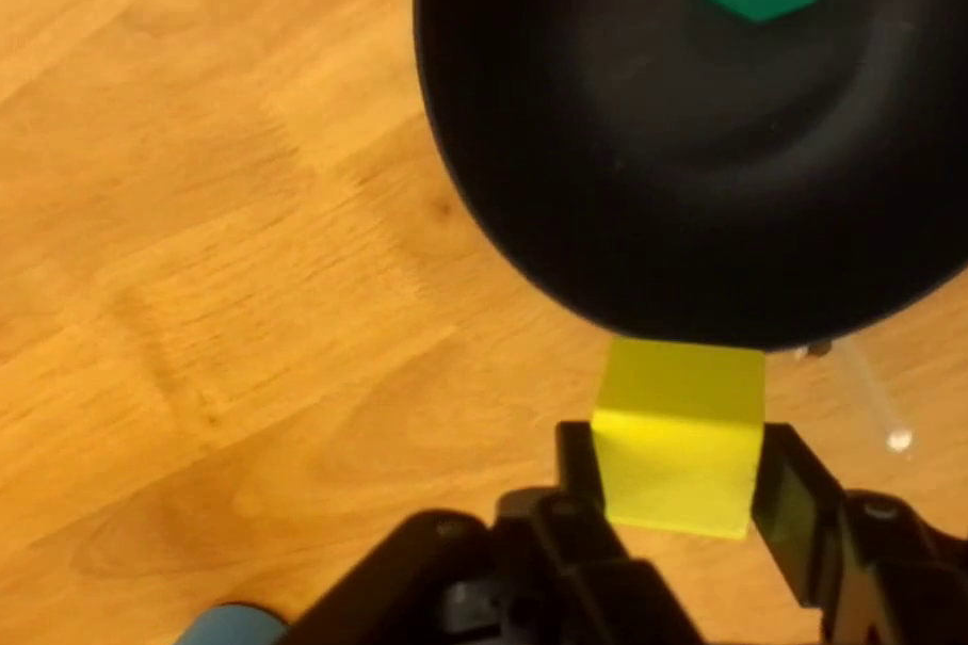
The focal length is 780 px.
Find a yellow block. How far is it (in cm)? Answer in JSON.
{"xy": [680, 398], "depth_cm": 16.1}
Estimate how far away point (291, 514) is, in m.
0.368
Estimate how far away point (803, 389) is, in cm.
31.4
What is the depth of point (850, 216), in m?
0.252
